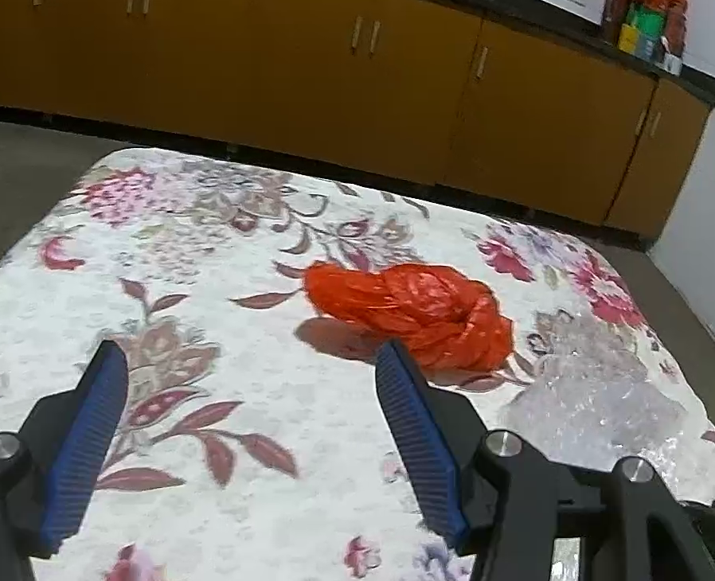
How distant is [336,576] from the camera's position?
0.182 metres

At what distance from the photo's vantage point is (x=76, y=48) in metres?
1.335

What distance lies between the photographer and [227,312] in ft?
0.963

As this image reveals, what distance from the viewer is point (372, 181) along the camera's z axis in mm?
1766

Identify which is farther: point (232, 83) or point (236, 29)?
point (232, 83)

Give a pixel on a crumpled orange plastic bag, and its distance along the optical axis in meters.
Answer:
(409,307), 0.284 meters

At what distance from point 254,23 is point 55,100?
0.805 m

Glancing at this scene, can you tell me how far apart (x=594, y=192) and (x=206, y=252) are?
188.0 centimetres

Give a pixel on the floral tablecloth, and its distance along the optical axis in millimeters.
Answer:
[225,426], 228 millimeters

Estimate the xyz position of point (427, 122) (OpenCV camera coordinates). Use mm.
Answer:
(260, -568, 1620)

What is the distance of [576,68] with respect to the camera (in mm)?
1517

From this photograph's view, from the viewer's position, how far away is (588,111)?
1.618 m

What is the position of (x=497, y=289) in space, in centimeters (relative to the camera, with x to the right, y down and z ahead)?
(11.9, 0.1, 40.4)

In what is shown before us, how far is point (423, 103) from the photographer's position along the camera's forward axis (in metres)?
1.578

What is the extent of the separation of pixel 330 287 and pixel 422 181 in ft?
5.078

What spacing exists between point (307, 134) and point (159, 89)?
54.2 cm

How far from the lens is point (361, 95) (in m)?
1.546

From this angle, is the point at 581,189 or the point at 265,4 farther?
the point at 581,189

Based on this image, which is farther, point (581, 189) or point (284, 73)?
point (581, 189)
